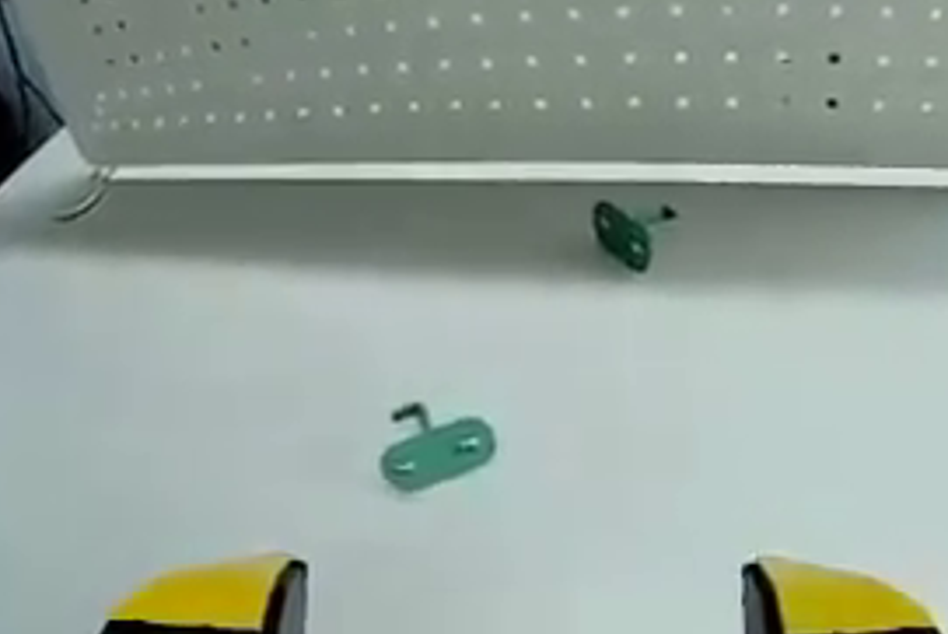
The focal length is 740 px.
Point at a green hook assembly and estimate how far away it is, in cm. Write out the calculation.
Location: (435, 453)
Opposite edges: (396, 443), (484, 465)
Apparent span = √((484 − 396)² + (465 − 443)²) = 91 px
Real span ≈ 3.5 cm
Distance from the camera = focal length × real span ÷ apparent span = 740 × 3.5 ÷ 91 = 28.5 cm
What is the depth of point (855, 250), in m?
0.337
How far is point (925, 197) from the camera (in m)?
0.357
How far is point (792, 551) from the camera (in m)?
0.227
